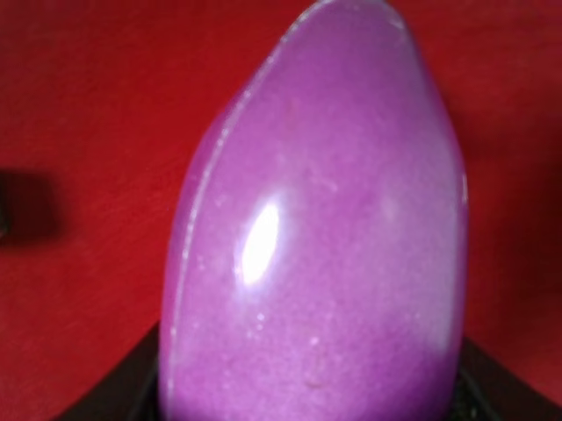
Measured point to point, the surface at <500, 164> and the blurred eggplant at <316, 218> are 0.261 m apart.
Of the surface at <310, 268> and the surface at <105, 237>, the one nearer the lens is the surface at <310, 268>.
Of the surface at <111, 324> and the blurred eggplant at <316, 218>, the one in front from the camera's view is the blurred eggplant at <316, 218>.
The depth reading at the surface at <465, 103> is 0.296 m.
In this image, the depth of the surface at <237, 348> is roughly 0.071 m.
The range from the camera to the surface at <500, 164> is 0.300 m.
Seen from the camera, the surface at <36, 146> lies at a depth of 0.312 m.
